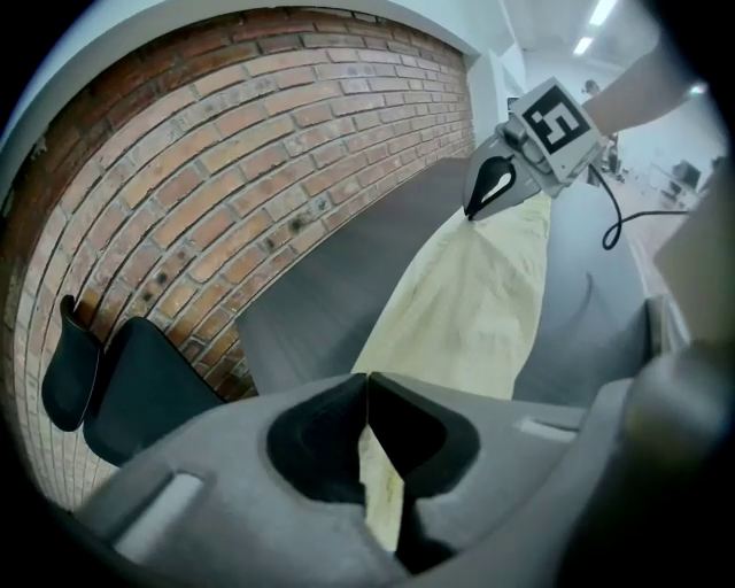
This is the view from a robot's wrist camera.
brick wall position in the image: 265,149
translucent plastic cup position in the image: no translucent plastic cup in this image
